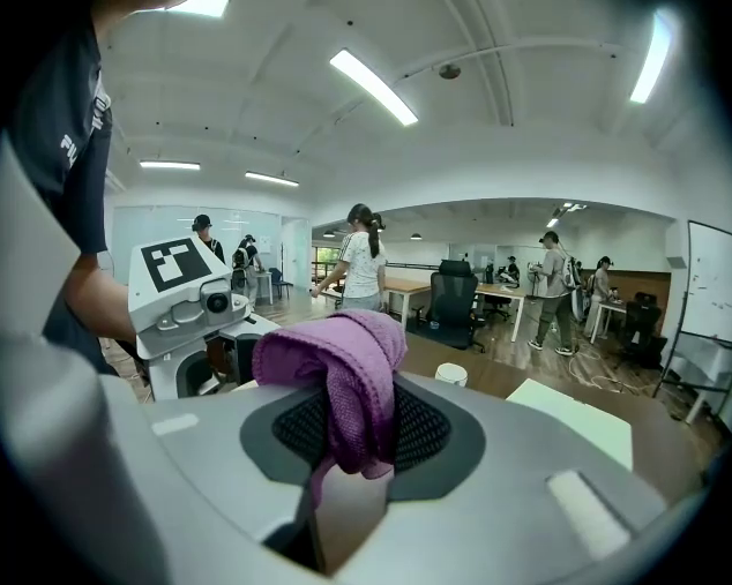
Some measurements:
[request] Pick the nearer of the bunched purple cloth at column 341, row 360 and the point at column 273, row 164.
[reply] The bunched purple cloth at column 341, row 360
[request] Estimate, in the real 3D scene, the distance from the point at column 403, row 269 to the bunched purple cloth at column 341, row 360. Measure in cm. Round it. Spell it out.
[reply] Three hundred fourteen centimetres
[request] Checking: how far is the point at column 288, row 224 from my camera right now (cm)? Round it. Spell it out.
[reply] Four hundred ninety-five centimetres
